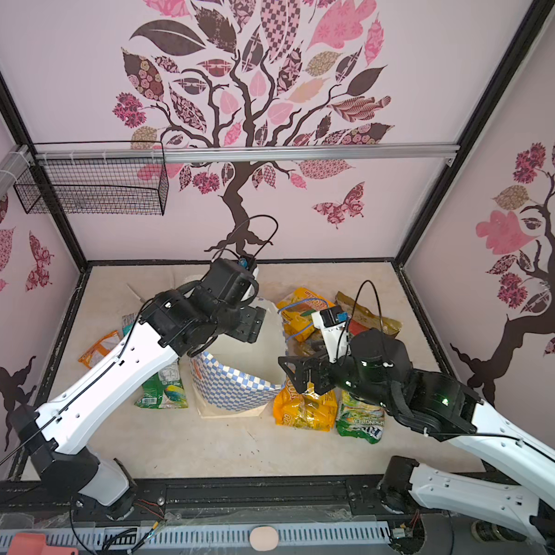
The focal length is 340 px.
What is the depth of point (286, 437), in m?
0.840
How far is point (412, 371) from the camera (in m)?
0.495
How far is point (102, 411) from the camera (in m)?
0.429
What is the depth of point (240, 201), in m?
1.101
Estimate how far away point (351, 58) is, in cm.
78.1
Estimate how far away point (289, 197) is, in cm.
108.4
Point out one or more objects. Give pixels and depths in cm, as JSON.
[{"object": "green yellow snack bag", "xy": [353, 417], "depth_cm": 85.3}, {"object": "black wire basket", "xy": [78, 187], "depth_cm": 124.2}, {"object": "black base rail", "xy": [15, 505], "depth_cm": 77.2}, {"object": "metal tongs", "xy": [135, 293], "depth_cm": 112.3}, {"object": "grey cable duct", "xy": [3, 540], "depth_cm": 72.1}]
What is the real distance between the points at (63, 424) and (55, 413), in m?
0.018
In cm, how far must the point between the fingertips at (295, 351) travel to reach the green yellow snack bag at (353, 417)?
32.7
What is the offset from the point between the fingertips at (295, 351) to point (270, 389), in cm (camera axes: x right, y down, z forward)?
-4.7, 8.1, 1.9
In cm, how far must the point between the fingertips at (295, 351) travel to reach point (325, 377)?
10.3
